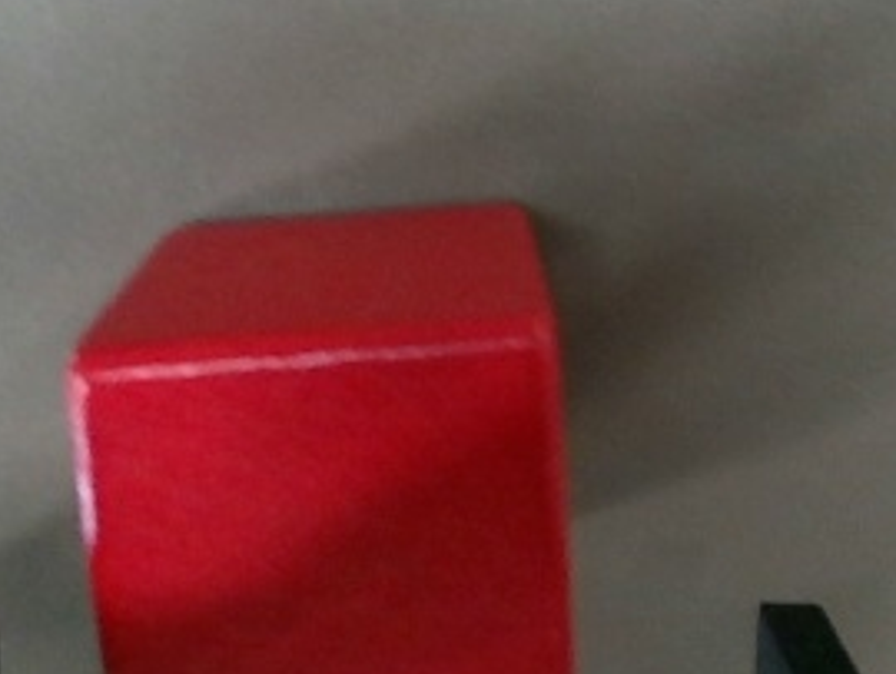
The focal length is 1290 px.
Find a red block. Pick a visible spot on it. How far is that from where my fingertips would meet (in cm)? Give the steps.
Where the fingertips would meet: at (381, 634), depth ≈ 16.4 cm
Red block: at (313, 400), depth ≈ 12.5 cm
Forward = object depth - fingertip depth = 12.5 - 16.4 = -3.9 cm
Right of the fingertips ≈ -0.4 cm
Down from the fingertips ≈ -3.8 cm
Distance = sqrt(forward^2 + right^2 + down^2) = sqrt((-3.9)^2 + (-0.4)^2 + (-3.8)^2) = 5.5 cm
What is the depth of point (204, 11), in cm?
16.6
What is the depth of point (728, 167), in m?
0.17
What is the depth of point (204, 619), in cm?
12.9
